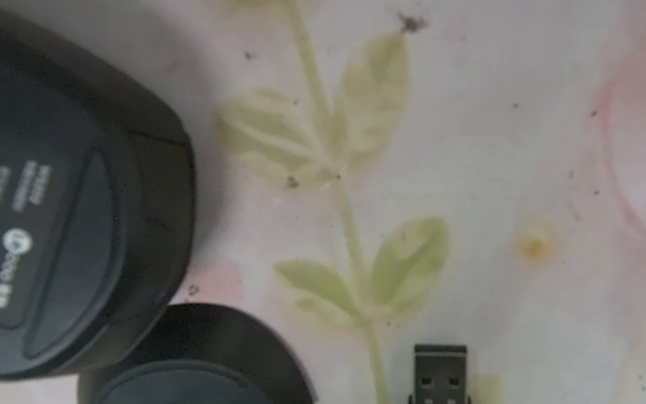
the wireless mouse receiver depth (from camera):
10.7 centimetres
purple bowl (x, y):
purple bowl not visible
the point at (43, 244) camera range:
9.2 centimetres
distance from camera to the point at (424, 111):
9.7 centimetres
